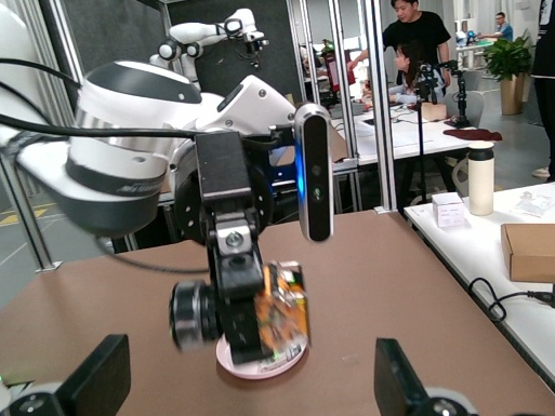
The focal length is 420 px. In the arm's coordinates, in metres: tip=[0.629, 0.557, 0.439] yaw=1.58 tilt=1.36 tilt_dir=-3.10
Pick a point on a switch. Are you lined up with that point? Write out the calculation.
Switch: at (283, 320)
Spot straight below the gripper: below the picture
Gap right in the picture: about 0.000 m
Gap up in the picture: about 0.116 m
Picture right, in the arm's axes = (cos(yaw), sin(yaw)) = (cos(1.58), sin(1.58)) = (-0.009, 1.000)
Picture up, in the arm's axes = (-sin(yaw), cos(yaw)) = (-1.000, -0.009)
Move = gap right * picture right + gap up * picture up = 0.000 * (-0.009, 1.000) + 0.116 * (-1.000, -0.009) = (-0.116, -0.001) m
Goal = tip + move = (0.629, 0.557) + (-0.116, -0.001) = (0.513, 0.556) m
Distance to move = sqrt((-0.116)^2 + (-0.001)^2) = 0.116 m
Lined up (within 0.02 m)? 0.116 >= 0.02, so no
